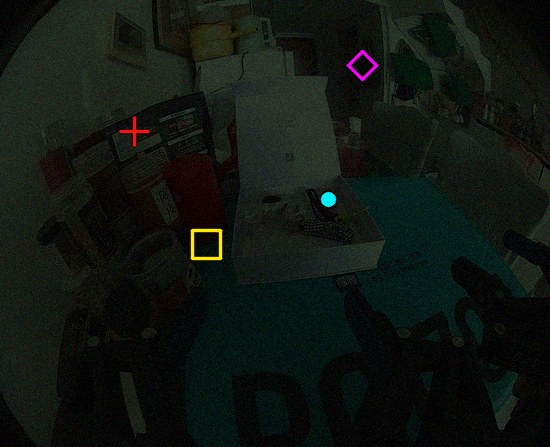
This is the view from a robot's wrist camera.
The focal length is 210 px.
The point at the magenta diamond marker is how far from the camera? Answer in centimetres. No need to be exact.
Around 157 cm.
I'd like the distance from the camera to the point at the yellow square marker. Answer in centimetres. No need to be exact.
Around 38 cm.
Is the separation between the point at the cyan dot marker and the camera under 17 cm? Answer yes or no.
No.
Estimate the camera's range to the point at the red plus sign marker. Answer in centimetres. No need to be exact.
Around 31 cm.
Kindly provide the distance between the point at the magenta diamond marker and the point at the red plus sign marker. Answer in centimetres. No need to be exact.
Around 236 cm.
